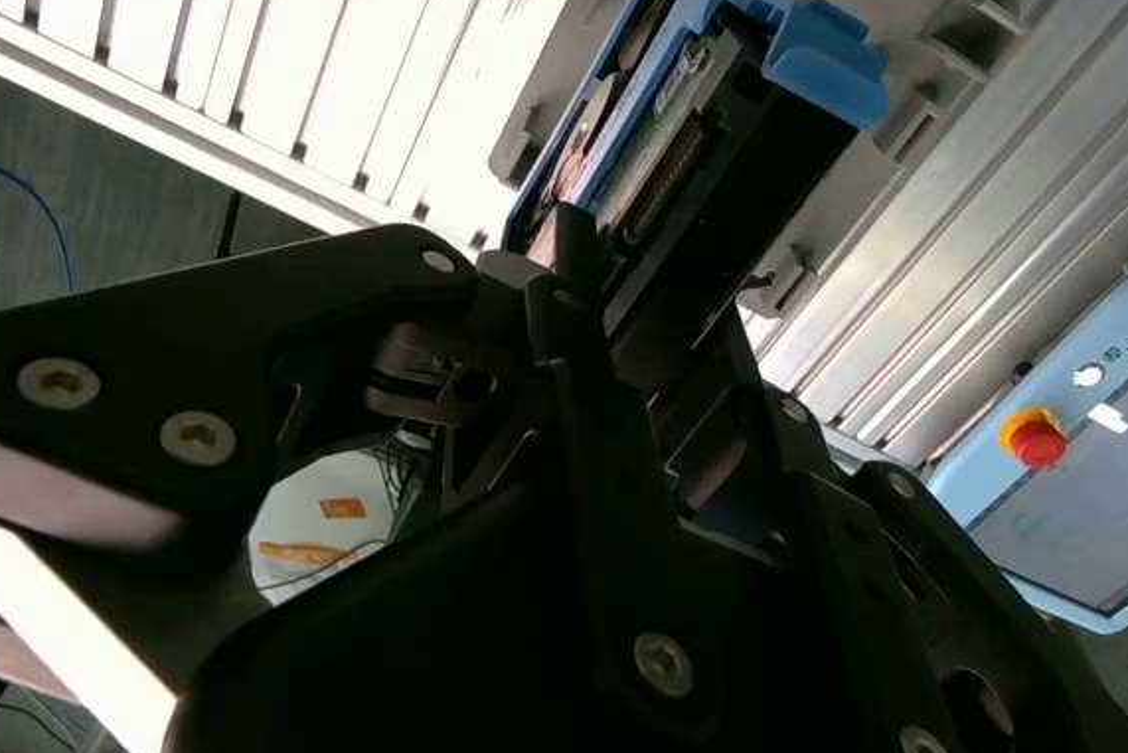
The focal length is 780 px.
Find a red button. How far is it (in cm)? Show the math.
Pixel: (1036, 441)
Opposite edges: (1019, 426), (1054, 461)
Apparent span = sqrt((1054 - 1019)**2 + (461 - 426)**2) = 49 px
Physical span ~ 2.9 cm
Distance from the camera = focal length * physical span / apparent span = 780 * 2.9 / 49 = 46.2 cm
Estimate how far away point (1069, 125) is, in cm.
42.6
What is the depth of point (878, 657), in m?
0.08
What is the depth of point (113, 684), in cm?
6.6
